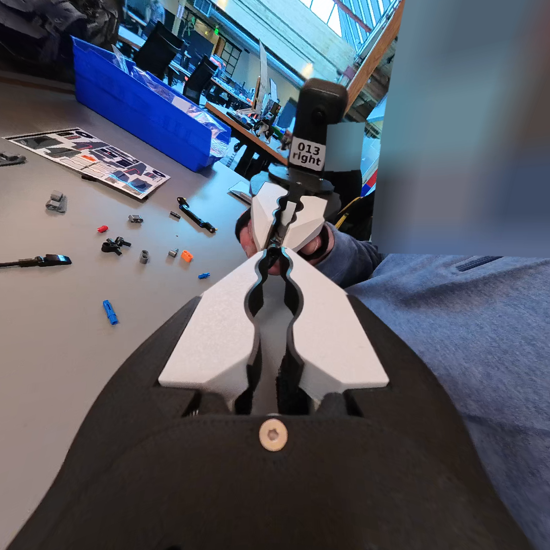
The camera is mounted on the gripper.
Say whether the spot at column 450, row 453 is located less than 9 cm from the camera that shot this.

yes

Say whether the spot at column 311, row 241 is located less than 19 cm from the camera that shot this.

no

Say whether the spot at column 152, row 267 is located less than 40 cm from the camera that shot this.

yes

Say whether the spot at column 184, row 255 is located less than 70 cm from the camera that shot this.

yes

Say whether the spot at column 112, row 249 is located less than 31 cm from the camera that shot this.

yes

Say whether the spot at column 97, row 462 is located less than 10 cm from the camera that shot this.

yes

